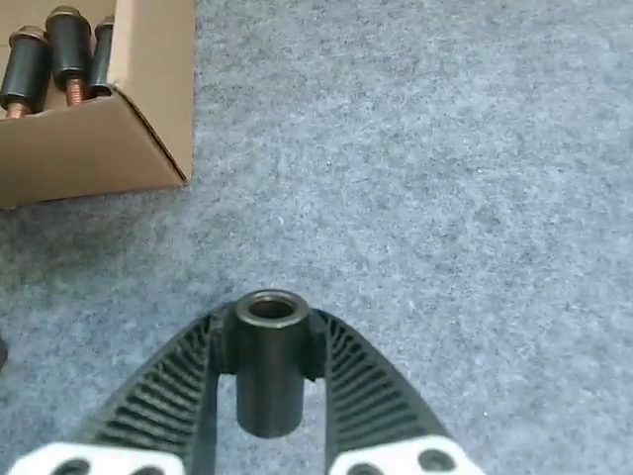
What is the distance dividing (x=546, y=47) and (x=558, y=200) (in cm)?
8.2

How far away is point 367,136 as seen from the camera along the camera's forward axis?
0.208 meters

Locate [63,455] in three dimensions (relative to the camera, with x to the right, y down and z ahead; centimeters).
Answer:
(-4.1, 3.5, 7.1)

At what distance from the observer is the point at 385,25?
231mm

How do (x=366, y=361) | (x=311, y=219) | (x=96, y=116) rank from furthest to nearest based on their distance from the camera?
(x=311, y=219), (x=96, y=116), (x=366, y=361)

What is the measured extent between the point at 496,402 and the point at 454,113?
0.415 ft

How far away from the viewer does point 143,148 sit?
0.172 meters

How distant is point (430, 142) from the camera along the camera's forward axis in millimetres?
204

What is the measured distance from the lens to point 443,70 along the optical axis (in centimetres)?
21.7

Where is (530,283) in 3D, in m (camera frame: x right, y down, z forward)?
(0.082, 0.018, 0.177)

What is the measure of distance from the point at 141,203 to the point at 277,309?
4.53 inches

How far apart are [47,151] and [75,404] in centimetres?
9.7

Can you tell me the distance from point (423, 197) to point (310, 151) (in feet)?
0.184

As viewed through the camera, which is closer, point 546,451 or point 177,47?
point 546,451

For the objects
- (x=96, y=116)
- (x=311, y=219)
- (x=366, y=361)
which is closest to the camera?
(x=366, y=361)

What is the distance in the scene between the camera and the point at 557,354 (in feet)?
0.545

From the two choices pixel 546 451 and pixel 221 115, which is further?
pixel 221 115

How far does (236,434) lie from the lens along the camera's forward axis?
0.542ft

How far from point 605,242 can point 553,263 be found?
2.3cm

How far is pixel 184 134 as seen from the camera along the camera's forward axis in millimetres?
201

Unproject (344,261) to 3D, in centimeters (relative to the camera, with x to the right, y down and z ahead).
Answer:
(0.9, 1.0, 18.6)

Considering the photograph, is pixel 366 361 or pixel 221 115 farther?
pixel 221 115

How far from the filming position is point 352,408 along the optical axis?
0.288ft
